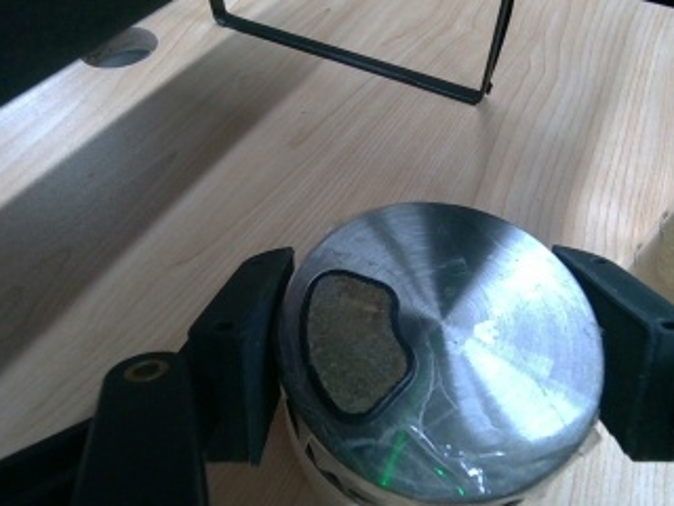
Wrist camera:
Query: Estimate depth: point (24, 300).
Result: approximately 30.5 centimeters
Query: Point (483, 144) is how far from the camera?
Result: approximately 38.1 centimeters
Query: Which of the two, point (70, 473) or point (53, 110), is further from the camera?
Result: point (53, 110)
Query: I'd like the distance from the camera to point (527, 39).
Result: approximately 47.8 centimeters
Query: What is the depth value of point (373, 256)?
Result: approximately 8.8 centimeters
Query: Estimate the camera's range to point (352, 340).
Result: approximately 7.9 centimeters
